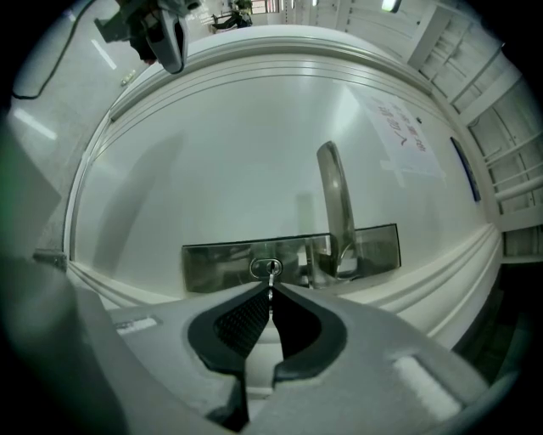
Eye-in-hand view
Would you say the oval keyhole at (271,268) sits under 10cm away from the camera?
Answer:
No
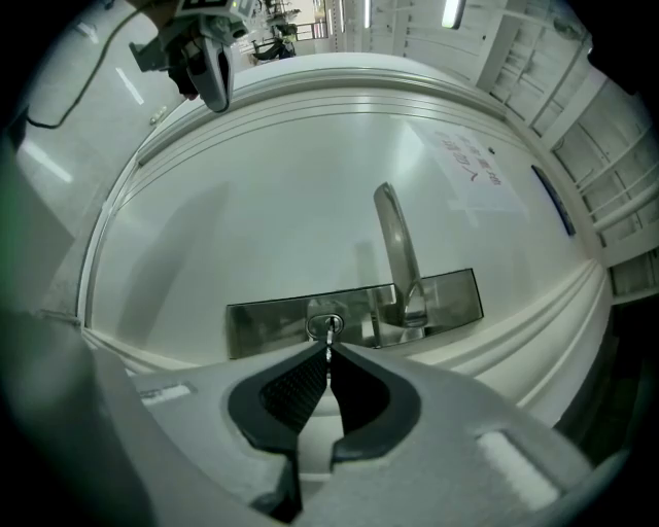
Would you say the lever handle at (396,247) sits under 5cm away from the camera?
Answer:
No
